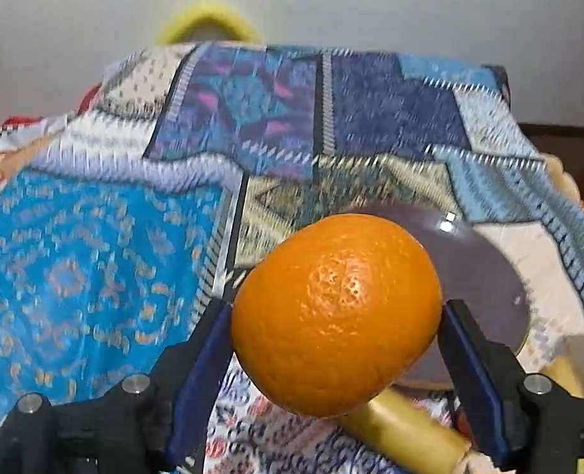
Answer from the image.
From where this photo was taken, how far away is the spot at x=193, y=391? That's 7.9 centimeters.
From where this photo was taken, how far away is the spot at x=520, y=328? That's 25.8 centimeters.
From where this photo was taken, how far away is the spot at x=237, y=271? That's 31.4 centimeters.
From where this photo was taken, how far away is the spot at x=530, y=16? That's 124.0 centimeters.
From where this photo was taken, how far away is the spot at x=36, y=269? That's 25.4 centimeters.
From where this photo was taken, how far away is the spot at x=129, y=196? That's 34.1 centimeters.
